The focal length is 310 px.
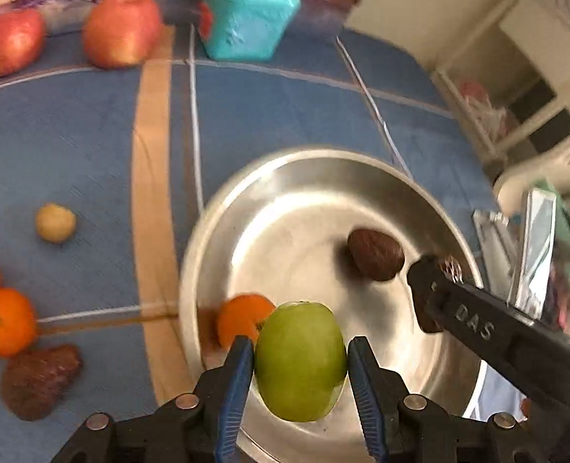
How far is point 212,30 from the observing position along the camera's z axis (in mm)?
242

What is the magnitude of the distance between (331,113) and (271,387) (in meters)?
0.257

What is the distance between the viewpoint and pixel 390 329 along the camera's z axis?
0.699ft

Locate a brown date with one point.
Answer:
(37,381)

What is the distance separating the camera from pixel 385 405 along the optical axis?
0.225ft

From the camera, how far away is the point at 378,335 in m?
0.208

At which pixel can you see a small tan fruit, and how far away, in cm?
(56, 224), 14.4 cm

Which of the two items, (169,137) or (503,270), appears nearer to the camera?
(169,137)

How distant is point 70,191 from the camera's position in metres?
0.168

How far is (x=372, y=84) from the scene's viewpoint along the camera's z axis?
13.63 inches

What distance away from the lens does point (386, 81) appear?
36.7 cm

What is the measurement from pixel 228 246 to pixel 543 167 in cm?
41.0

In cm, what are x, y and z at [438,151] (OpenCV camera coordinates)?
(18.8, -10.4, 33.8)

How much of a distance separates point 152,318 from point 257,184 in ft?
0.337

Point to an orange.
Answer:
(242,318)

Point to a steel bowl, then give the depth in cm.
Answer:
(437, 211), 23.8 cm

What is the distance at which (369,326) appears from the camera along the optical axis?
0.208 metres

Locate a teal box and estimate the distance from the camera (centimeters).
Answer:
[245,24], 23.6 centimeters

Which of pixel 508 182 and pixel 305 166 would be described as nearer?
pixel 305 166

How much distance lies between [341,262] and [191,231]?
109 millimetres

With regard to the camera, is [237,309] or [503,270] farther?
[503,270]

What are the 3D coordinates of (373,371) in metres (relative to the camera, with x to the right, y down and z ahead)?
(0.027, 0.043, 0.085)
